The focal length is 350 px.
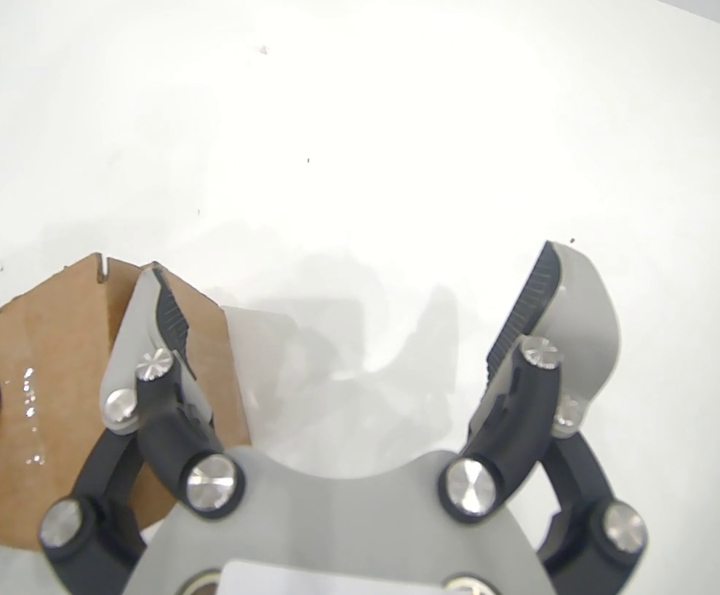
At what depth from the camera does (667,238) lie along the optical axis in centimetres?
21.8

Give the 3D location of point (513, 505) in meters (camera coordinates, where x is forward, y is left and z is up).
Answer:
(0.185, -0.075, -0.099)

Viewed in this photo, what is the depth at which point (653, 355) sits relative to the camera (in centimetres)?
20.4

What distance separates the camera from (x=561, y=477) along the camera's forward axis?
0.276 feet

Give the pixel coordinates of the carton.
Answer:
(59, 355)

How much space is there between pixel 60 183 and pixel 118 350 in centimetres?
20.6

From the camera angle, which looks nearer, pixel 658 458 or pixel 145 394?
pixel 145 394

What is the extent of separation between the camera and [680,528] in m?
0.187

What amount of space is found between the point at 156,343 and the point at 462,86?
254 mm

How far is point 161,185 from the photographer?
0.209 meters

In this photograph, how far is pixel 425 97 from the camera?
232 mm

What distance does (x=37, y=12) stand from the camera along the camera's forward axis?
236 mm

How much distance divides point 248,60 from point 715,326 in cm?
34.7

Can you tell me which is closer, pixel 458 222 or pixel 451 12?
pixel 458 222

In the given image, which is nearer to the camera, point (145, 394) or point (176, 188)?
point (145, 394)

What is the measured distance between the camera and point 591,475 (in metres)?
0.080

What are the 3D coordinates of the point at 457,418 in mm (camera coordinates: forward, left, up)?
(192, -51, -61)

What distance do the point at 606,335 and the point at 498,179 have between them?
0.169 m
